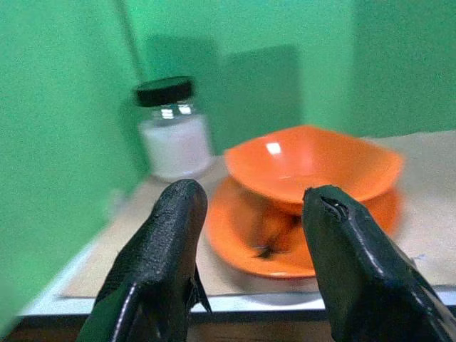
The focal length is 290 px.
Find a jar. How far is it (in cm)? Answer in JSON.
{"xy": [174, 132], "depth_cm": 44.7}
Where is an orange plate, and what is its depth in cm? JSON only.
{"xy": [286, 162], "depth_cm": 41.5}
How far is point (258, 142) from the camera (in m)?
0.409
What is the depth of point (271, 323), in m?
0.248
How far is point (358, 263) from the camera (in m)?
0.064
